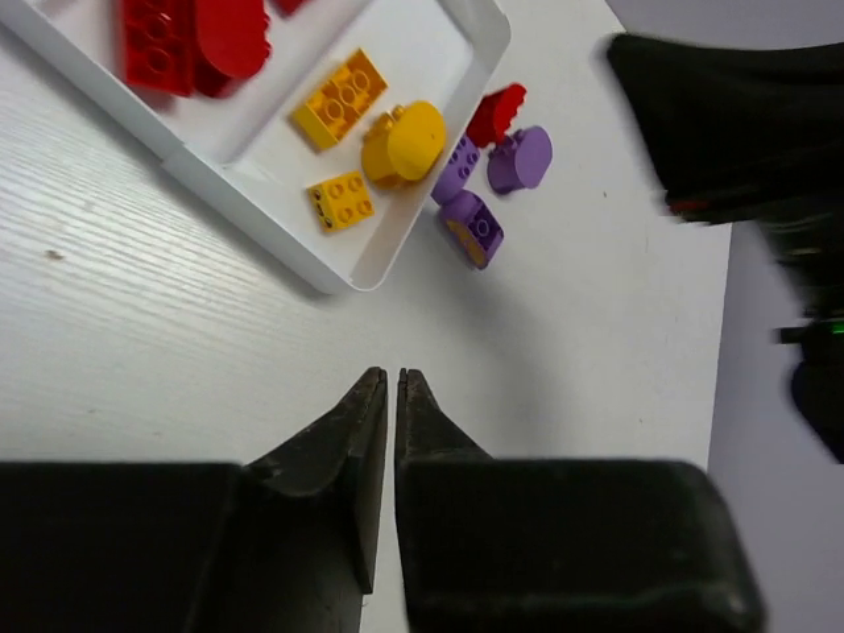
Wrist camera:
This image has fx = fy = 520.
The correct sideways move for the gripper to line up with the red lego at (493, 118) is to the right.
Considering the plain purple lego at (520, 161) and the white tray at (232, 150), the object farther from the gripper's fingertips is the plain purple lego.
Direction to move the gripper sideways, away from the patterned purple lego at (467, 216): left.
